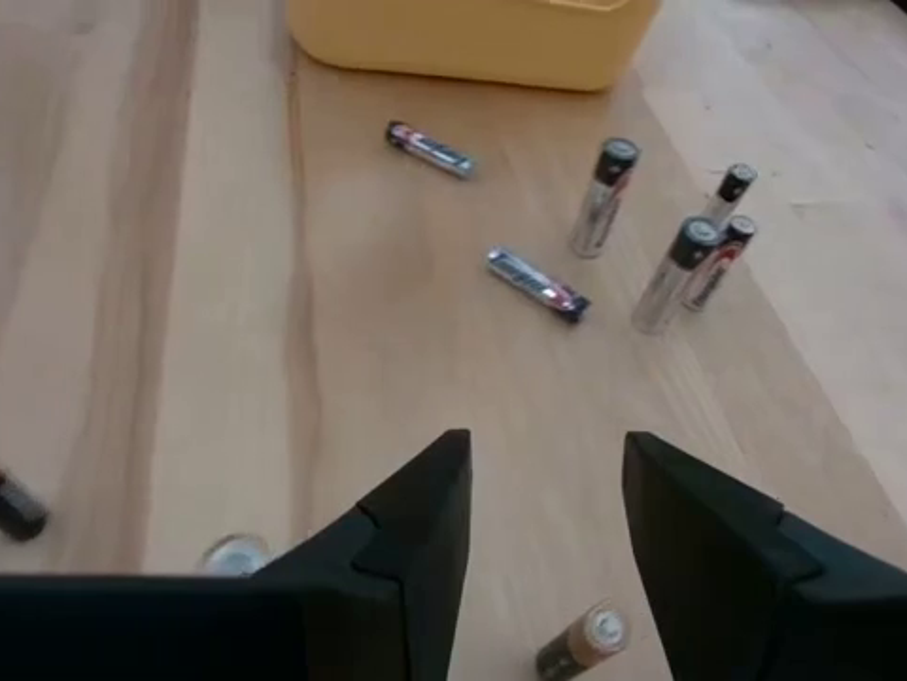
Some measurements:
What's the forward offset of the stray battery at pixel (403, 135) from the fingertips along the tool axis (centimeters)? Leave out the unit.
19.0
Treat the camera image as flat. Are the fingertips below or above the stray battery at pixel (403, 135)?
below
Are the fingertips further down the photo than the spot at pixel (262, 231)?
yes
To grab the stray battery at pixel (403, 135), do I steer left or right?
left
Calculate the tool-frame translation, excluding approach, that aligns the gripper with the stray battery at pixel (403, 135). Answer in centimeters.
5.2 to the left, 4.7 up
